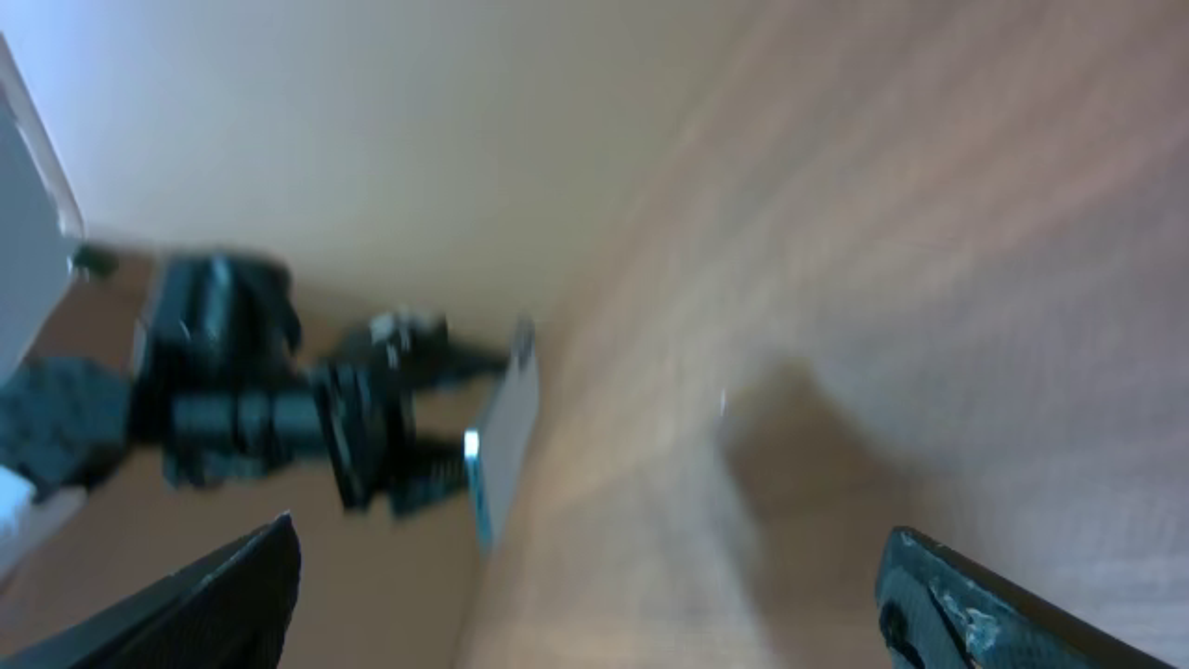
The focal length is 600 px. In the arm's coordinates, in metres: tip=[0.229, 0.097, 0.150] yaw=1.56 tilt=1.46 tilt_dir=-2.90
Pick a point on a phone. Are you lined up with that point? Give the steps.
Phone: at (502, 437)
Where the gripper would land if lowered straight down: below the picture
Error right in the picture ≈ -0.172 m
Error up in the picture ≈ 0.164 m
Picture right, in the arm's axes = (cos(yaw), sin(yaw)) = (cos(1.56), sin(1.56)) = (0.011, 1.000)
Picture up, in the arm's axes = (-sin(yaw), cos(yaw)) = (-1.000, 0.011)
Move = error right × picture right + error up × picture up = -0.172 × (0.011, 1.000) + 0.164 × (-1.000, 0.011) = (-0.166, -0.170) m
New position = tip + move = (0.229, 0.097) + (-0.166, -0.170) = (0.063, -0.073) m
Distance to move = √((-0.166)² + (-0.170)²) = 0.238 m
Lined up (within 0.02 m)? 0.238 ≥ 0.02, so no
